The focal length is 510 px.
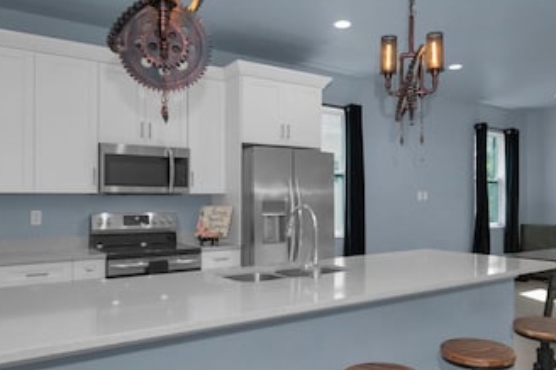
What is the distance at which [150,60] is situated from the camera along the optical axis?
6.80 feet

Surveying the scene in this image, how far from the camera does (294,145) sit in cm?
482

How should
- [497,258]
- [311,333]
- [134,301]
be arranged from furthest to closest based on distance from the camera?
[497,258] → [311,333] → [134,301]

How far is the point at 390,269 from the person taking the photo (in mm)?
2713

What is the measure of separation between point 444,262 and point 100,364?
6.67 ft

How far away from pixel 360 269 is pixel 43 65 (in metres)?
2.77

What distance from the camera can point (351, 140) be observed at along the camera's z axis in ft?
19.2

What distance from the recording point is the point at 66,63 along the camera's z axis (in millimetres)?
3964

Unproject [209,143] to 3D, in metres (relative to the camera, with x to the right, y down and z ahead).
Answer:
(-0.59, -0.35, 4.55)

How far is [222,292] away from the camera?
6.74ft

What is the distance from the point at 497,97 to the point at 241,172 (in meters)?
4.50

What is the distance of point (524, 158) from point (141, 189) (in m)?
6.62

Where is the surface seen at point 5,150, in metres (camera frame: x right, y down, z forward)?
(-1.92, -0.23, 3.73)

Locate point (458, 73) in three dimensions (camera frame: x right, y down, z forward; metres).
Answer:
(2.09, -1.26, 5.91)

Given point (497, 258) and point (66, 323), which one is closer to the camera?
point (66, 323)

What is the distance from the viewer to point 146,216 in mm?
4506

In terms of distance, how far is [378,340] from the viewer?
2535mm

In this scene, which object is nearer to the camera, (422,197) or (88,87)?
(88,87)

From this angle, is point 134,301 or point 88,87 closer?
point 134,301

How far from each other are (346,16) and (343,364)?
2.80 meters

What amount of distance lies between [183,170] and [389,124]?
2.99 metres

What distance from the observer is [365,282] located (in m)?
2.28

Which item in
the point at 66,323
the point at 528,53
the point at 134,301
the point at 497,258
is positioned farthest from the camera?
the point at 528,53
